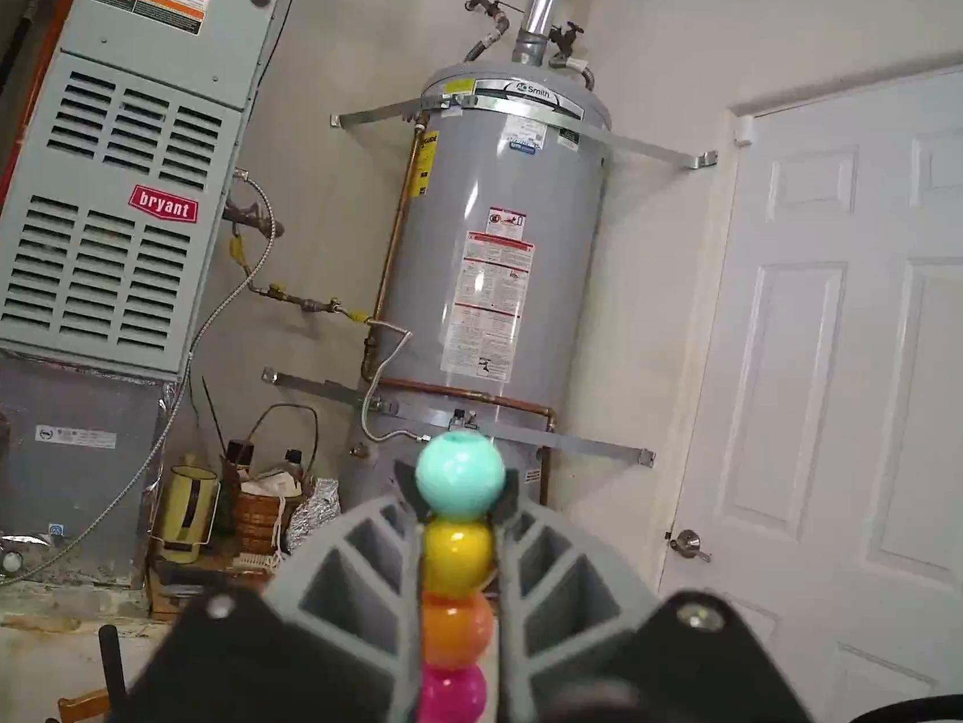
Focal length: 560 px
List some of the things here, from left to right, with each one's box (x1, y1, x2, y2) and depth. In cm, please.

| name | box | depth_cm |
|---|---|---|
| brown wicker basket | [232, 476, 314, 556] | 133.1 |
| gray water heater | [341, 63, 610, 507] | 147.7 |

